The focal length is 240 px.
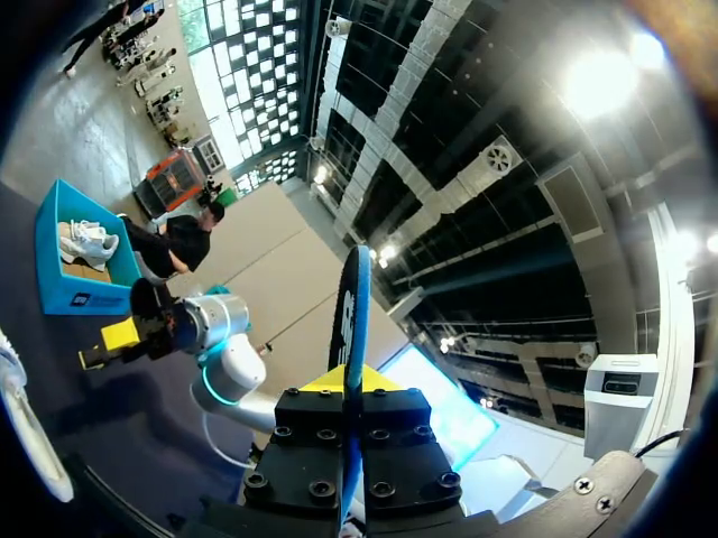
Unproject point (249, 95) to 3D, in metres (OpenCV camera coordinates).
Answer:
(-3.001, -5.008, 4.723)

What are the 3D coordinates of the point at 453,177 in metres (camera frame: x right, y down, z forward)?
(2.000, -2.005, 4.325)

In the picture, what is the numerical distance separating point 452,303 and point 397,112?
5354 millimetres

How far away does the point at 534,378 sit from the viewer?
15.799 feet

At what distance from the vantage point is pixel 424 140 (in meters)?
4.28

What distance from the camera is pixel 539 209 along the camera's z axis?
10.512 feet

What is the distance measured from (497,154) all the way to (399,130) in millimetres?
2224

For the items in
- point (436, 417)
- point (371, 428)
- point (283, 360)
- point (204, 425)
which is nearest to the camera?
point (371, 428)

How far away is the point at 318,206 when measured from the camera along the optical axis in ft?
27.66

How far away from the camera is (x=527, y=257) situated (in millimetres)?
3875

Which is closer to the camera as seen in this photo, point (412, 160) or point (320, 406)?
point (320, 406)

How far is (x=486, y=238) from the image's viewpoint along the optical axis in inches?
181.19

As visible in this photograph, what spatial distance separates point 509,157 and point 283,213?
11.726ft

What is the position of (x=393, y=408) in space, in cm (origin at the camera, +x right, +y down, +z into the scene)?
(1.3, 4.8, 7.5)

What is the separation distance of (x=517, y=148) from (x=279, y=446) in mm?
4404

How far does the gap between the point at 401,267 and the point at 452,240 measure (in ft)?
8.28

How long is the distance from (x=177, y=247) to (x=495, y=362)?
7.92 metres

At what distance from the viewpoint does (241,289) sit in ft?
6.70

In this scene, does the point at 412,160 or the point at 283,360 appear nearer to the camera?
the point at 283,360

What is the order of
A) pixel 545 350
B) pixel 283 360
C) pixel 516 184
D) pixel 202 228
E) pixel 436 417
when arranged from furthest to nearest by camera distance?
pixel 545 350
pixel 516 184
pixel 283 360
pixel 202 228
pixel 436 417

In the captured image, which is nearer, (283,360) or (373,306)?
(283,360)

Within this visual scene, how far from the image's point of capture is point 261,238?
2263 millimetres

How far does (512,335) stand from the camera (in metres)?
5.15
